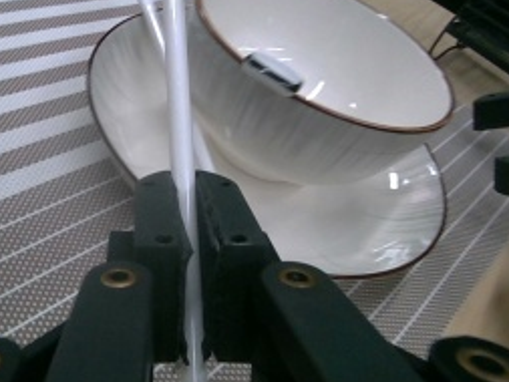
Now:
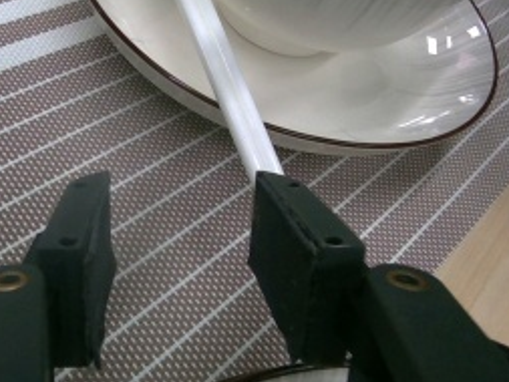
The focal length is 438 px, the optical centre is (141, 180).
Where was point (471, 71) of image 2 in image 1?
[424, 203]
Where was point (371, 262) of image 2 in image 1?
hidden
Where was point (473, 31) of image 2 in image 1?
[425, 165]
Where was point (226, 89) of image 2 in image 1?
hidden
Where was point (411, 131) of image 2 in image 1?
[378, 259]
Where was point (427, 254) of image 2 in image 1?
hidden
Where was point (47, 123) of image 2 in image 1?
[58, 243]
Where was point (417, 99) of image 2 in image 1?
[382, 223]
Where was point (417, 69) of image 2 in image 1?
[380, 194]
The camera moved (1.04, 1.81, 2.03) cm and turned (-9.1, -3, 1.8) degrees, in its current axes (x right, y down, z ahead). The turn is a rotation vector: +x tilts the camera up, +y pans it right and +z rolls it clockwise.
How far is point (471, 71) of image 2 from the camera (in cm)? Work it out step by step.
Match in image 1: (424, 203)
Lens distortion: small
Without the rotation = (424, 203) rotated by (9.1, 3, -1.8) degrees = (459, 123)
Disparity in y = 123 − 71 = 52 px
Pixels from centre = 123 − 180 = -57 px
Depth = (focal length × move down − pixels from centre × move ahead) ÷ disparity = (438 × 1.81 − (-57) × 2.03) ÷ 52 = (792.78 − (-115.71)) ÷ 52 = 908.49 ÷ 52 = 17.5 cm
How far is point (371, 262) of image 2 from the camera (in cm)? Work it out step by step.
Match in image 1: hidden, so can't triangulate
Depth by eye ≈ 14.9 cm
